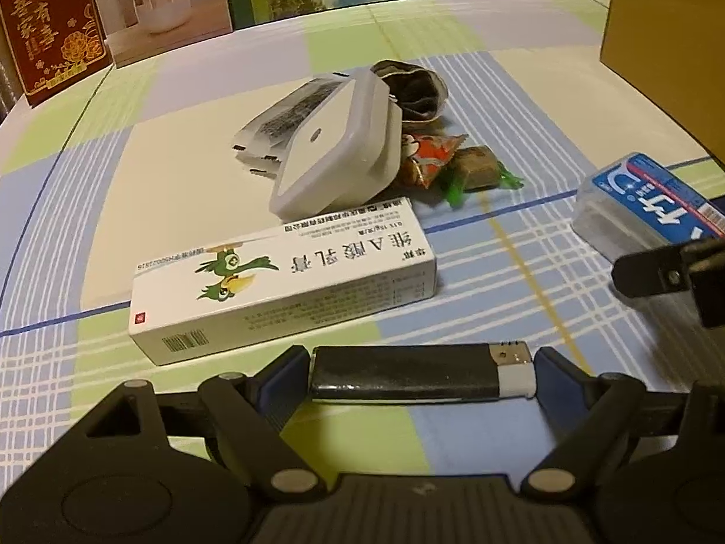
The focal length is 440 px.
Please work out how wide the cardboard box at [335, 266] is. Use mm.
43 mm or so.
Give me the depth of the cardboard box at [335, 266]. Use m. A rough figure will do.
0.16 m, roughly.
